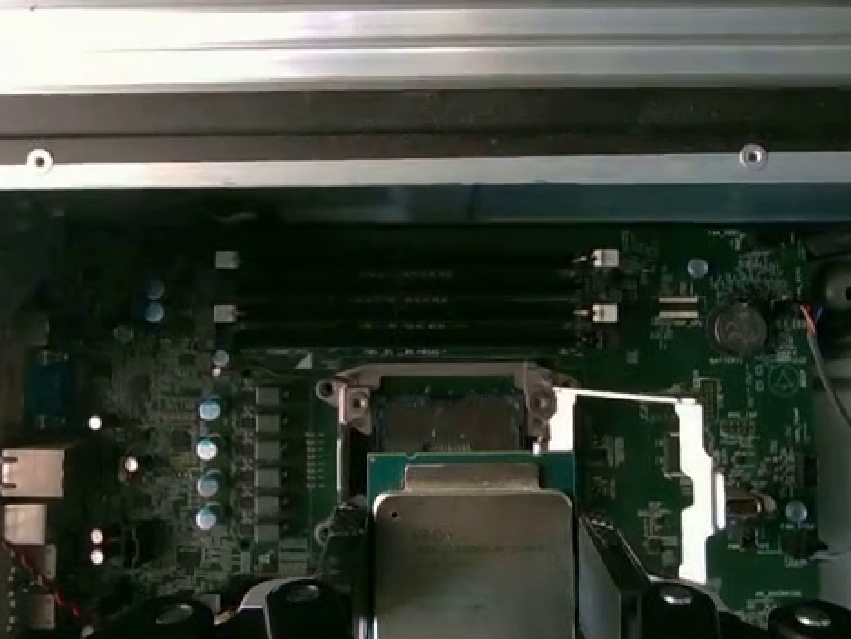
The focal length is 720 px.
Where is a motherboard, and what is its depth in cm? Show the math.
Position in the image: (240, 362)
Opposite edges: (26, 414), (811, 426)
Size in pixels = sqrt((811 - 26)^2 + (426 - 414)^2) = 785 px
Real size: about 30.3 cm
Distance from the camera = focal length * real size / size in pixels = 720 * 30.3 / 785 = 27.8 cm
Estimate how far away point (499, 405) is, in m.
0.277
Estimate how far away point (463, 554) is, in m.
0.145
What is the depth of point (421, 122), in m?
0.137
